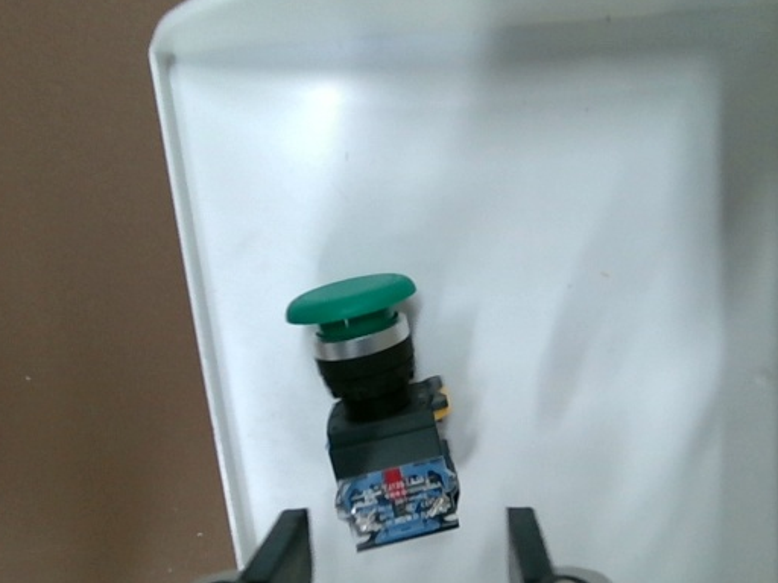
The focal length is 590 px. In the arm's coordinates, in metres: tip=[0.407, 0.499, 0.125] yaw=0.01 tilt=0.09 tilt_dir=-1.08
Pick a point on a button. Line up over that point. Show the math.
Button: pixel (371, 403)
Spot straight below the gripper: (409, 445)
Gap right in the picture ≈ -0.015 m
Gap up in the picture ≈ 0.015 m
Picture right, in the arm's axes = (cos(yaw), sin(yaw)) = (cos(0.01), sin(0.01)) = (1.000, 0.010)
Picture up, in the arm's axes = (-sin(yaw), cos(yaw)) = (-0.010, 1.000)
Move = gap right × picture right + gap up × picture up = -0.015 × (1.000, 0.010) + 0.015 × (-0.010, 1.000) = (-0.015, 0.015) m
Target = tip + move = (0.407, 0.499) + (-0.015, 0.015) = (0.392, 0.514) m
Length of the move = √((-0.015)² + 0.015²) = 0.021 m
Lined up before the move (within 0.02 m)? 0.021 ≥ 0.02, so no
